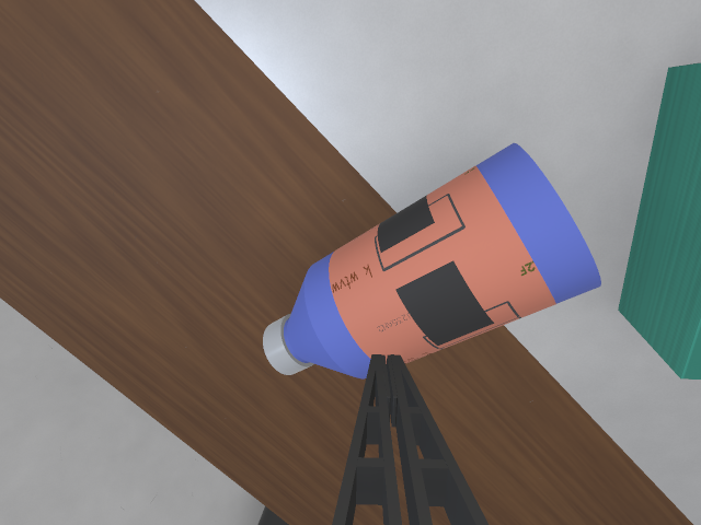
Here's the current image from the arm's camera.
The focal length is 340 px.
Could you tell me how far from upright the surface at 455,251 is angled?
~59°
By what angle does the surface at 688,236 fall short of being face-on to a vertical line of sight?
~90°
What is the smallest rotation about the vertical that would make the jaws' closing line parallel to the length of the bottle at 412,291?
~36°
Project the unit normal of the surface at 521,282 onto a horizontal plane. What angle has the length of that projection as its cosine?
~84°
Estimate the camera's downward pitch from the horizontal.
~62°
